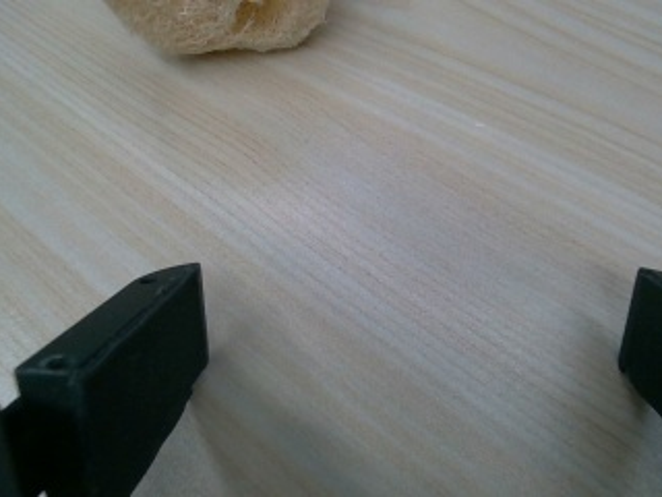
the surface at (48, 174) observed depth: 0.127 metres
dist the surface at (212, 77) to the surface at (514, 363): 0.118 metres
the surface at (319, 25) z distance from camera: 0.149 metres
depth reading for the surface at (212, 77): 0.141 metres
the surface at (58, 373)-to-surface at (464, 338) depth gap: 0.042 metres
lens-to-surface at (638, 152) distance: 0.117 metres
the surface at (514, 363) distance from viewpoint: 0.094 metres
